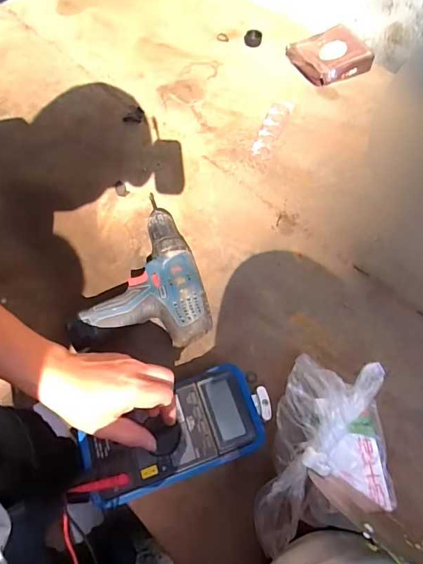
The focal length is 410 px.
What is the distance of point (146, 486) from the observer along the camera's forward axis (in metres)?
0.451

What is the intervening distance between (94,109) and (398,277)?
0.571 meters

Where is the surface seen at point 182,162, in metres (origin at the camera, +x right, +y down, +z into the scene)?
(-0.048, -0.200, 0.658)

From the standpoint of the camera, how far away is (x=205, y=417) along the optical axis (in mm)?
471

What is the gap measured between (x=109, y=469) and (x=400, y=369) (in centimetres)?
36.1

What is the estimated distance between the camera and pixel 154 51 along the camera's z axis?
2.509 ft

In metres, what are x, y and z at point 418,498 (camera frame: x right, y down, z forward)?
(0.224, 0.232, 0.482)

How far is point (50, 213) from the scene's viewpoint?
62.7 centimetres

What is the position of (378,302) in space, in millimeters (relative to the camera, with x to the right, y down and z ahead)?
(223, 26, 564)

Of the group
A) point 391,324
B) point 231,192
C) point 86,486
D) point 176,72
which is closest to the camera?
point 86,486

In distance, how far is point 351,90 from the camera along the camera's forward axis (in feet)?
2.410

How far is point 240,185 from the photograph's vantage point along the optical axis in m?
0.639

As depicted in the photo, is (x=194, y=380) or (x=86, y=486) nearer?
(x=86, y=486)

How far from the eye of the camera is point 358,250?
59.5cm

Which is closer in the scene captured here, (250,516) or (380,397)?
(250,516)

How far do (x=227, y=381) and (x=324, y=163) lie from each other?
0.387 metres

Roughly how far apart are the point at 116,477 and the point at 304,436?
0.648 feet

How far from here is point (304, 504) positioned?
0.452m

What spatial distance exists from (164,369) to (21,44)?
734 mm

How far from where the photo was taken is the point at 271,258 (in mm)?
592

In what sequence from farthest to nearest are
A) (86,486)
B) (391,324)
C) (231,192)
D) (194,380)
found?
1. (231,192)
2. (391,324)
3. (194,380)
4. (86,486)

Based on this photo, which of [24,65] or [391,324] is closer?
[391,324]

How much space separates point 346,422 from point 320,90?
57.1cm
